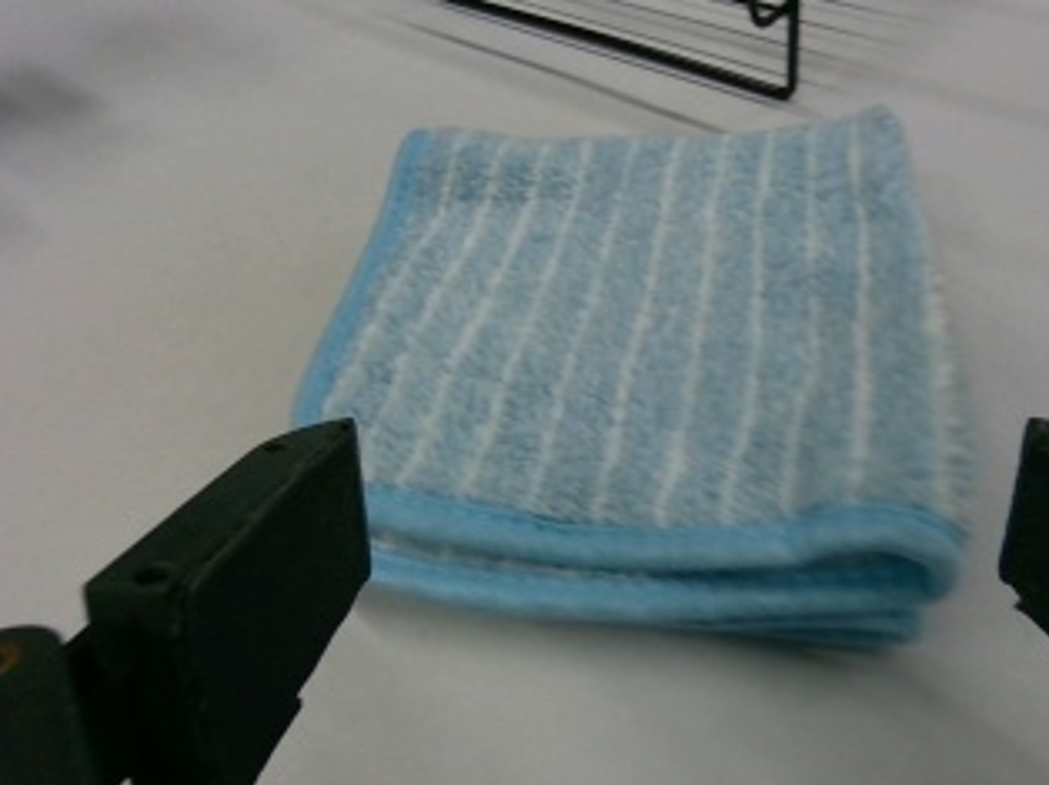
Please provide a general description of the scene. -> A folded, light blue cloth with white stripes and a brighter blue border lies on a plain white surface. The dark jaws of a gripper are visible at the left and right edges of the view. Part of a black wire frame can be seen at the top.
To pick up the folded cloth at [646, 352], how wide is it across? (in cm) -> ~14.8cm.
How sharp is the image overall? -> The image is somewhat soft and blurry.
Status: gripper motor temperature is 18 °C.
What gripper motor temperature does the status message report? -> 18 °C.
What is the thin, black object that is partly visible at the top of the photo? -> Part of a black wire frame or rack.
